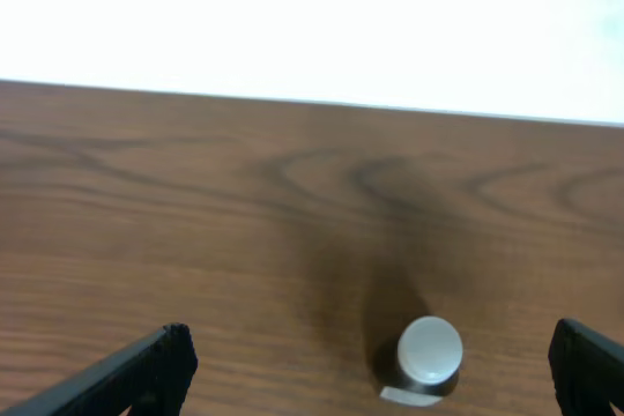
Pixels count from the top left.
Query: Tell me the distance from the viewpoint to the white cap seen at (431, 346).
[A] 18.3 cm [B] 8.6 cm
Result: [A]
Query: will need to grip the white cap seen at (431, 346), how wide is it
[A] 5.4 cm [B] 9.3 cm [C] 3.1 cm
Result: [C]
